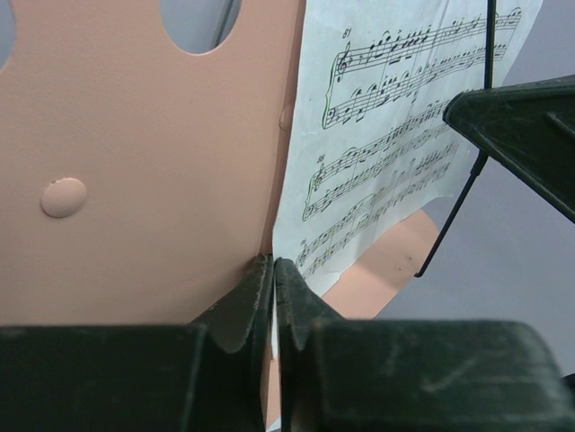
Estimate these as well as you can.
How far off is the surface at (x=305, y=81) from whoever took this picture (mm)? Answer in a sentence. The depth of the surface at (x=305, y=81) is 107 millimeters.
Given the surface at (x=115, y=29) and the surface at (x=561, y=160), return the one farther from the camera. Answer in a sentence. Between the surface at (x=115, y=29) and the surface at (x=561, y=160), the one lying at greater depth is the surface at (x=561, y=160).
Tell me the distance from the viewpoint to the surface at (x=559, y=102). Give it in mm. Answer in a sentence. The surface at (x=559, y=102) is at a depth of 152 millimeters.
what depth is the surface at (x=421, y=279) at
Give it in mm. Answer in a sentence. The z-distance from the camera to the surface at (x=421, y=279) is 766 millimeters.
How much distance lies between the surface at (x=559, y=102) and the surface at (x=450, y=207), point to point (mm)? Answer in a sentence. The vector from the surface at (x=559, y=102) to the surface at (x=450, y=207) has a length of 556 millimeters.
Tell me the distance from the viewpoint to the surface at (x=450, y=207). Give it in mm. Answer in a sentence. The distance from the camera to the surface at (x=450, y=207) comes out to 679 millimeters.
